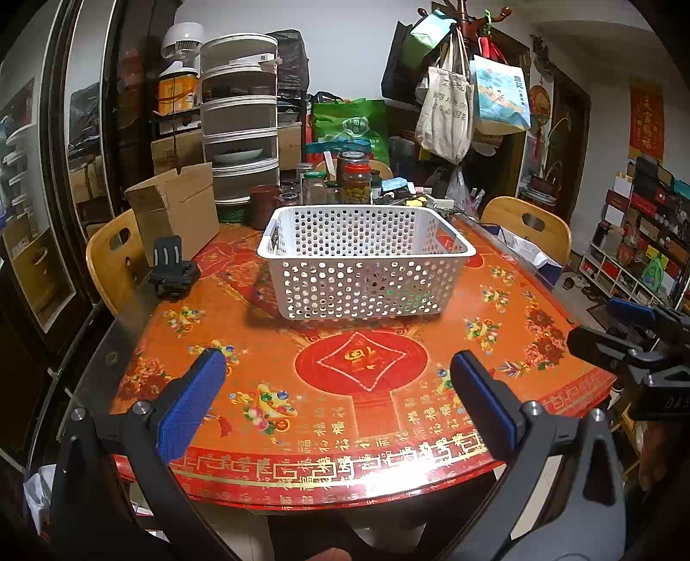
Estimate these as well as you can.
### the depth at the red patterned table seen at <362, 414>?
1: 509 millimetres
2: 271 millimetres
2: 271 millimetres

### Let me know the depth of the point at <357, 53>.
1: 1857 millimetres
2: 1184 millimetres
2: 1184 millimetres

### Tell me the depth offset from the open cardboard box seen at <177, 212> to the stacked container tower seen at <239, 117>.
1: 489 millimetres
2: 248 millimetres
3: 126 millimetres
3: 126 millimetres

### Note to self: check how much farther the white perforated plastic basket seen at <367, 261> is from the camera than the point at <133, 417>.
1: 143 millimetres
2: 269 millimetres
2: 269 millimetres

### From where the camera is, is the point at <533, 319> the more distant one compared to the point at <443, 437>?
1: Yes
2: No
1: Yes

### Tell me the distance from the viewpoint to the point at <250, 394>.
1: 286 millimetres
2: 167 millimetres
1: 286 millimetres

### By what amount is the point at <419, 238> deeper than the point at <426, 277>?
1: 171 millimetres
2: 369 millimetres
1: 171 millimetres

